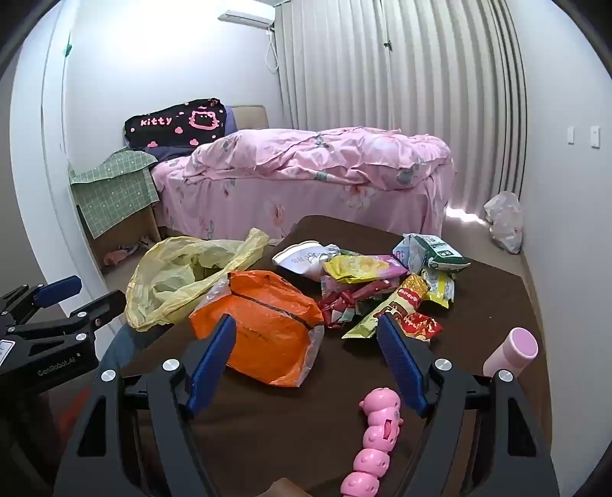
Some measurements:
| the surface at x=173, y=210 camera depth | 56 inches |
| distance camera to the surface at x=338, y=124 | 90 inches |
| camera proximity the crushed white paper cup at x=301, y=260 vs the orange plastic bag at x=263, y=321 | the orange plastic bag |
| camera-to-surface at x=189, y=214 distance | 50 inches |
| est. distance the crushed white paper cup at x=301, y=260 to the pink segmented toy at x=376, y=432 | 11 inches |
